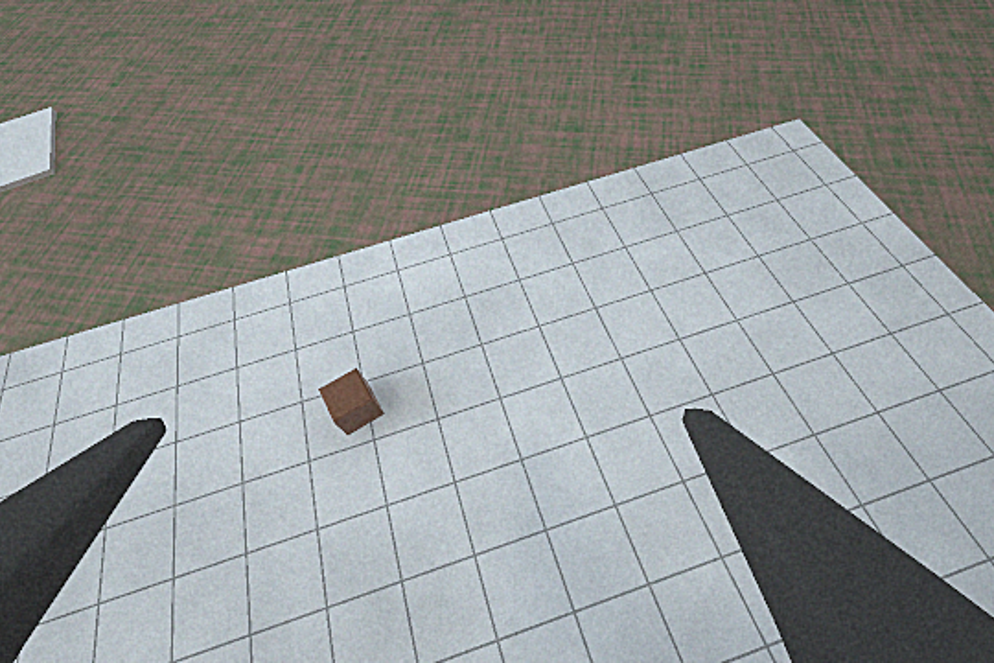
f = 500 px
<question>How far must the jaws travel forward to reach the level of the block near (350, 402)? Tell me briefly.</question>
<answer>About 8.7 centimetres, forward only.</answer>
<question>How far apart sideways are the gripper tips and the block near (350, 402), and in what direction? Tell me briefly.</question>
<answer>About 4.3 centimetres left, I think.</answer>
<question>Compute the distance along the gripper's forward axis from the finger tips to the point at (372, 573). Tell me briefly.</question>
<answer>Approx. 4.0 centimetres.</answer>
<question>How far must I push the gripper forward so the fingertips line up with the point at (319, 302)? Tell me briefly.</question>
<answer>Close to 15.2 centimetres.</answer>
